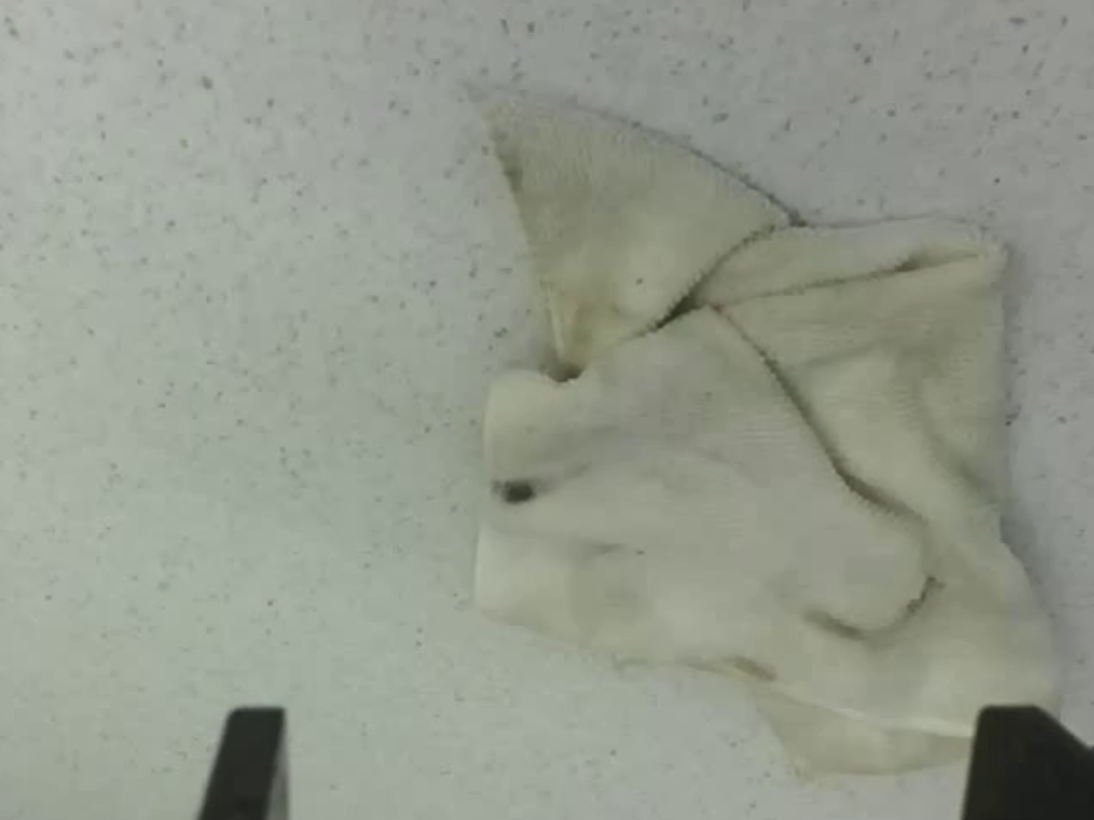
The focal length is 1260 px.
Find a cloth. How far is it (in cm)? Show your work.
Position in the image: (731, 501)
Edge pixels: (481, 431), (1007, 441)
Size in pixels = sqrt((1007 - 481)**2 + (441 - 431)**2) = 526 px
Real size ~ 14.7 cm
Depth = focal length * real size / size in pixels = 1260 * 14.7 / 526 = 35.2 cm
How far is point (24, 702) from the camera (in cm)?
50.2
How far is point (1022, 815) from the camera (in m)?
0.146
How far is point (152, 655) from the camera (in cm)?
47.0
